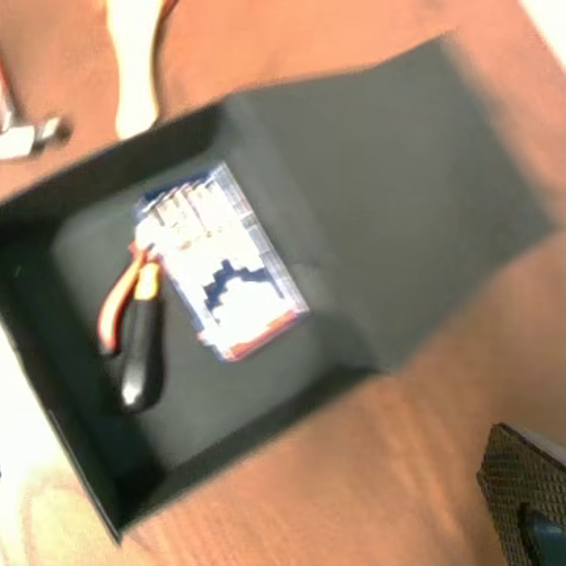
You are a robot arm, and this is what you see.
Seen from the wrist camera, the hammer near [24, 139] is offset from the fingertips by 6 inches to the left.
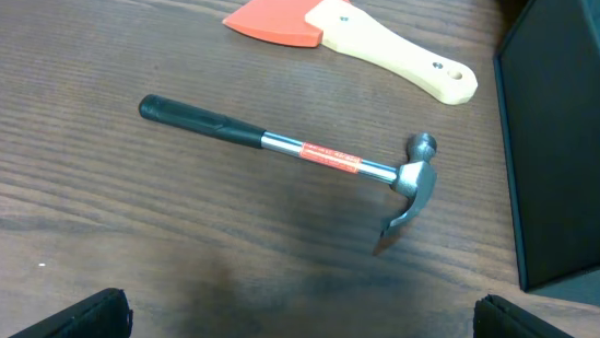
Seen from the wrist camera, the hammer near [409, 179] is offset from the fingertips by 2 inches to the right.
